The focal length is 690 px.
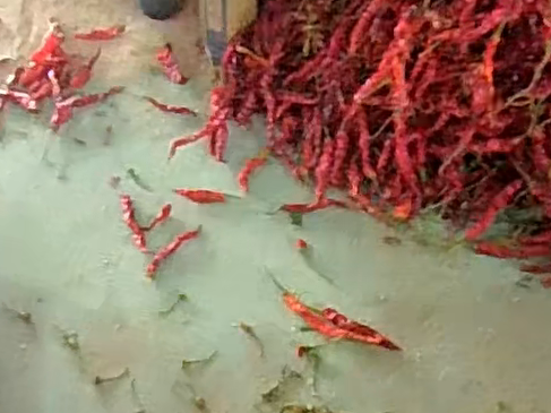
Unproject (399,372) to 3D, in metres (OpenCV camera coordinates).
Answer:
(0.129, 0.173, 0.705)

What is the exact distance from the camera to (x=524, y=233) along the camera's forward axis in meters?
0.79

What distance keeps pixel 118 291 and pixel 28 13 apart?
688 mm

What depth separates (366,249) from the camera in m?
0.81

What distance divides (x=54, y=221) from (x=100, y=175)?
0.09 m

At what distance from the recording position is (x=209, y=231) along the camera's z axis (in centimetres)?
84.5

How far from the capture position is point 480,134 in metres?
0.78

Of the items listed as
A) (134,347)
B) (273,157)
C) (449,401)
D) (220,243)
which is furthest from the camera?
(273,157)

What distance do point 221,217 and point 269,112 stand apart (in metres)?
0.18

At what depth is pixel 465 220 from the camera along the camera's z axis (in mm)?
804

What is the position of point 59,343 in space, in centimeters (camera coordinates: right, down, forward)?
(-24.3, 15.4, 76.0)

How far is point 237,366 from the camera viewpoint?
2.383 feet

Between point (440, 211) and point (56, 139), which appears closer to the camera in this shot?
point (440, 211)

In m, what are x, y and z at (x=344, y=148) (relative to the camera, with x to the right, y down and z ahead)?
(0.089, -0.074, 0.893)

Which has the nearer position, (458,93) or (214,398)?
(214,398)

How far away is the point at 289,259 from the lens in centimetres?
80.8

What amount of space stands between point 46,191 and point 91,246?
0.13 metres

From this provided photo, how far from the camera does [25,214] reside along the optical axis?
0.90 m

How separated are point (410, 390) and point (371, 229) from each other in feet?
0.69

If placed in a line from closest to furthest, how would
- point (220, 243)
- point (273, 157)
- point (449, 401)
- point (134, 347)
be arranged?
1. point (449, 401)
2. point (134, 347)
3. point (220, 243)
4. point (273, 157)

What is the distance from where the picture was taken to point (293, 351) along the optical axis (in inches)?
28.77

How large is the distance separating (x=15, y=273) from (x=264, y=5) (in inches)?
20.24
